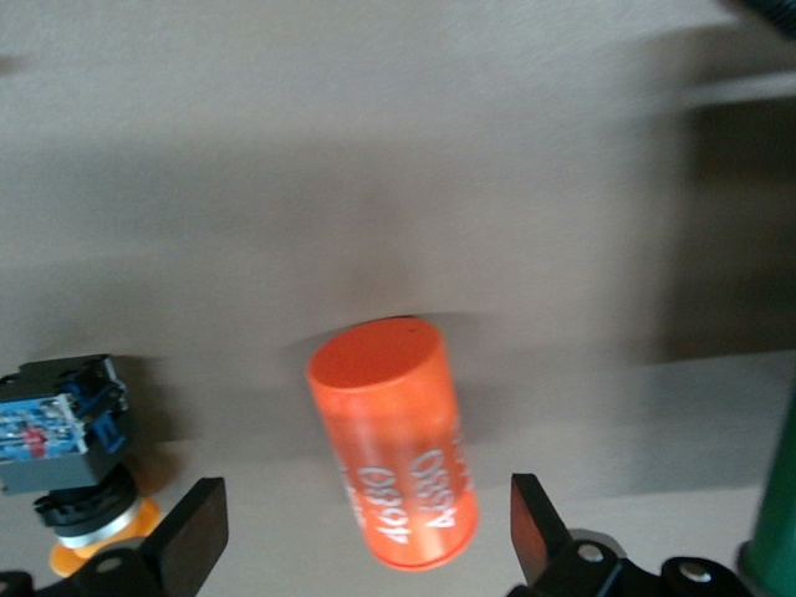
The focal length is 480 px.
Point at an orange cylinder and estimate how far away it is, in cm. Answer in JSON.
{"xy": [379, 378], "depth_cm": 14.4}
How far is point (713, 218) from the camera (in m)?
0.166
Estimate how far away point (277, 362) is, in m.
0.186
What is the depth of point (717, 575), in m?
0.093
